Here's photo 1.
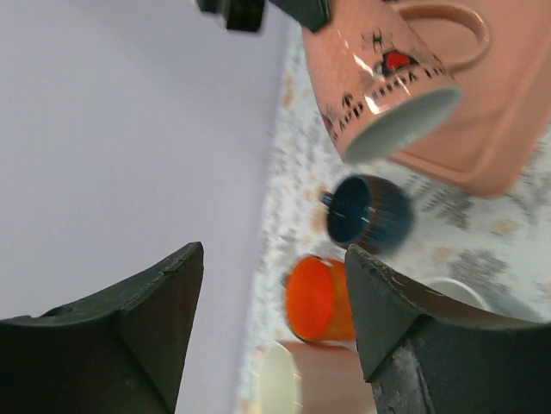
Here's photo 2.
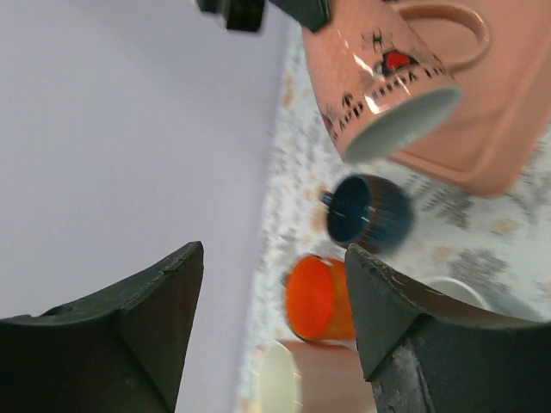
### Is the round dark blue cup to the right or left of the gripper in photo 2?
Right

